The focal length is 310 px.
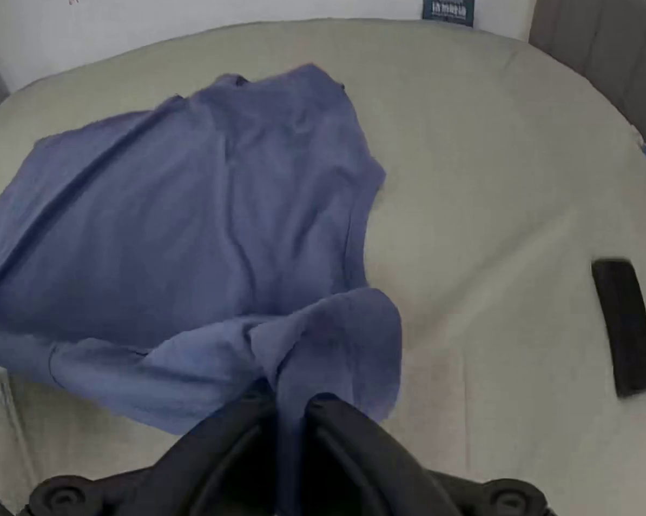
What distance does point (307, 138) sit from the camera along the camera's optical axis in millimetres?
341

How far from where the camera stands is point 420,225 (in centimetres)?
28.9

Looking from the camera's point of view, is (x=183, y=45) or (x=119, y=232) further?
(x=183, y=45)

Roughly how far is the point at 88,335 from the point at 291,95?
0.376 m

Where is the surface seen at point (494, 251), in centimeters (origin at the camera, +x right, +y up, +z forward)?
(16.6, 0.5, 27.1)

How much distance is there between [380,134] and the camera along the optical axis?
1.199 ft

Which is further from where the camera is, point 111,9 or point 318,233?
point 111,9

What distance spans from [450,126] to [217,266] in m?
0.345

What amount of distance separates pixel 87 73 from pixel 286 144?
89.6 cm

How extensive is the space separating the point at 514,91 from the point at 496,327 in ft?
1.502

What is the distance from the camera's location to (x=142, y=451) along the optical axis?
18.0cm

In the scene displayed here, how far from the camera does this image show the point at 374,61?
1.644 ft

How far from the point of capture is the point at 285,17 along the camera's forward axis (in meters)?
0.764

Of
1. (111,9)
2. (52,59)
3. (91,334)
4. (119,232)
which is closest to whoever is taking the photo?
(91,334)

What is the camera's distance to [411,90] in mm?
430

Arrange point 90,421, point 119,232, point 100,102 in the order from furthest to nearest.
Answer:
1. point 100,102
2. point 119,232
3. point 90,421

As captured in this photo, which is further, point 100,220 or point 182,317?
point 100,220

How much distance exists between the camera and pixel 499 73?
481 millimetres

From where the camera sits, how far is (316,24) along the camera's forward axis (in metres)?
0.682

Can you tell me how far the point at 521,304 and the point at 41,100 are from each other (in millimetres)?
1232

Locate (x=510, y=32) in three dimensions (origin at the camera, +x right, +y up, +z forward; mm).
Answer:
(668, 752, 740)

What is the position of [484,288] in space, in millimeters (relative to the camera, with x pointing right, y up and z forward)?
(145, -28, 253)

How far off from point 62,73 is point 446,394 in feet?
4.830
